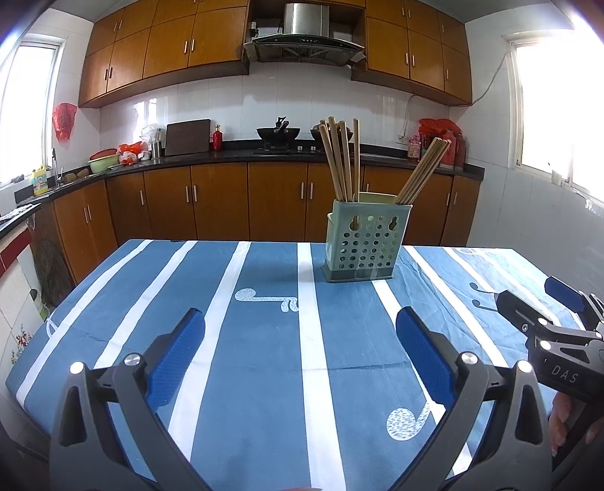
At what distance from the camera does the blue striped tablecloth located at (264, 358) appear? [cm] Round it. 25 centimetres
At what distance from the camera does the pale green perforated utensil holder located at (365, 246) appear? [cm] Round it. 37 centimetres
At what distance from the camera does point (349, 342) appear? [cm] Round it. 27 centimetres
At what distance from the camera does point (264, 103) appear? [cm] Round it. 167 centimetres
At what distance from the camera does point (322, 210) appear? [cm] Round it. 154 centimetres
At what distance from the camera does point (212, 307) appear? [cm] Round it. 32 centimetres
